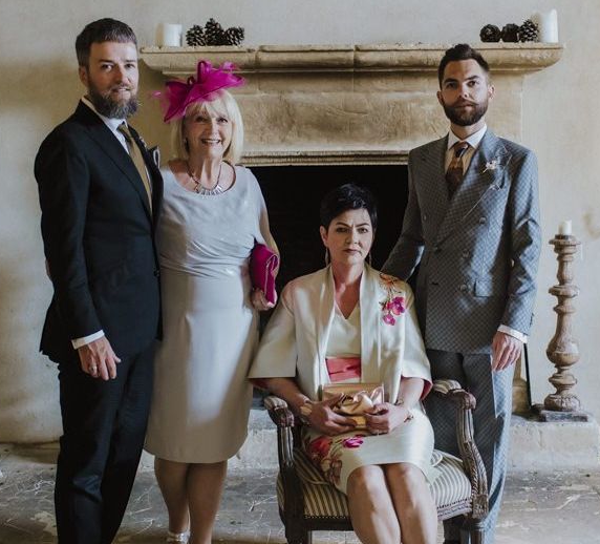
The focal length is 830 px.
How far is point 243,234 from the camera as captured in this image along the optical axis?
2.42m

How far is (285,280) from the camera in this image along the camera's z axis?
4.10 meters

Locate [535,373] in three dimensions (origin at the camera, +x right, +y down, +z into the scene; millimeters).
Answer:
(1066, 458, 3748)

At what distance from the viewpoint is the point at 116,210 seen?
2.22 metres

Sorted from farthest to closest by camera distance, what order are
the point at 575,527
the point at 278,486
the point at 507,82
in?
the point at 507,82
the point at 575,527
the point at 278,486

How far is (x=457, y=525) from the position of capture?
8.21 feet

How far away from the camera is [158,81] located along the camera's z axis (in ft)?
12.0

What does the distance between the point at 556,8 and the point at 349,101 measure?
98 centimetres

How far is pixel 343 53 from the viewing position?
3.42 metres

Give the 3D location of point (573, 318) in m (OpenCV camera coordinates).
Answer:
(1.23, 0.21, 3.71)

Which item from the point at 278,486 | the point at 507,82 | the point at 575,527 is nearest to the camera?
the point at 278,486

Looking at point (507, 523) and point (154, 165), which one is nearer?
point (154, 165)

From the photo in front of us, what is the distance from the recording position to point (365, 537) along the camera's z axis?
2.12 metres

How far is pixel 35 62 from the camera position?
12.0 feet

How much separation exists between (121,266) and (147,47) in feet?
5.01

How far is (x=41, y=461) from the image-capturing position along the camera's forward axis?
3.63 metres

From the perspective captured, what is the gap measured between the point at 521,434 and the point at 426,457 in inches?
54.5

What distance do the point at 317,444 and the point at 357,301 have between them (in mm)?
424

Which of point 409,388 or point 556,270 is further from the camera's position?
point 556,270

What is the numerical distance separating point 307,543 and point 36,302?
197 centimetres

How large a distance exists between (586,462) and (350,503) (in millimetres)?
1686

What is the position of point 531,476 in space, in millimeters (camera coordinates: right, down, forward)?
(940, 829, 3374)

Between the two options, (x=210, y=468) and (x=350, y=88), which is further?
(x=350, y=88)
